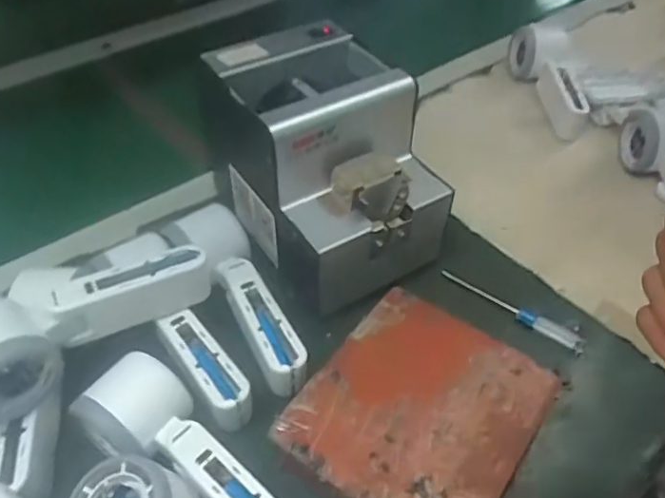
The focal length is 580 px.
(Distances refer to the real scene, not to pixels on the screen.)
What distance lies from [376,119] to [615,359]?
9.95 inches

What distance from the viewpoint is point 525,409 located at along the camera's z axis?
0.36m

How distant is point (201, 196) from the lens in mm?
570

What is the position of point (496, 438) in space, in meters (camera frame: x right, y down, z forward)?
(0.097, 0.113, 0.345)

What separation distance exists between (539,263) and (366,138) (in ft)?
0.61

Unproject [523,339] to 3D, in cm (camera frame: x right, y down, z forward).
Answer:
(14.6, 6.9, 44.4)

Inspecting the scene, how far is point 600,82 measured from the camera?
0.66m

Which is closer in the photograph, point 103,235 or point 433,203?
point 433,203

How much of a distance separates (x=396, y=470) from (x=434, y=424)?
0.124 ft

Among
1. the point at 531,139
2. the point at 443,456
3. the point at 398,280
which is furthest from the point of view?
the point at 531,139

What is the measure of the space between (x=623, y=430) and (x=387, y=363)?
0.549 feet

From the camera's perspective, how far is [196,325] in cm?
40.1

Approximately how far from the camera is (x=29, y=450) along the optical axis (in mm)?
346

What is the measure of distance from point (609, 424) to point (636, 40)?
0.63m

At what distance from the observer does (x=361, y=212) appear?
1.390 feet

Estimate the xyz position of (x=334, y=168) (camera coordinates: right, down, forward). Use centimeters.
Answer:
(0.1, -5.9, 42.8)

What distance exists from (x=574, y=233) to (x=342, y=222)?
23.5 centimetres

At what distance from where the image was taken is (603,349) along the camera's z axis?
0.44m

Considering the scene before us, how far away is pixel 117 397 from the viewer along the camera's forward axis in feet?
1.19

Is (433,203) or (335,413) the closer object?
(335,413)

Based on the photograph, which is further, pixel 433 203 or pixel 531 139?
pixel 531 139

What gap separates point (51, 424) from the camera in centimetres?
37.8

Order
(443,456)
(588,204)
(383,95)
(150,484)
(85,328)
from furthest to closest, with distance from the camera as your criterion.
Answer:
(588,204)
(383,95)
(85,328)
(443,456)
(150,484)
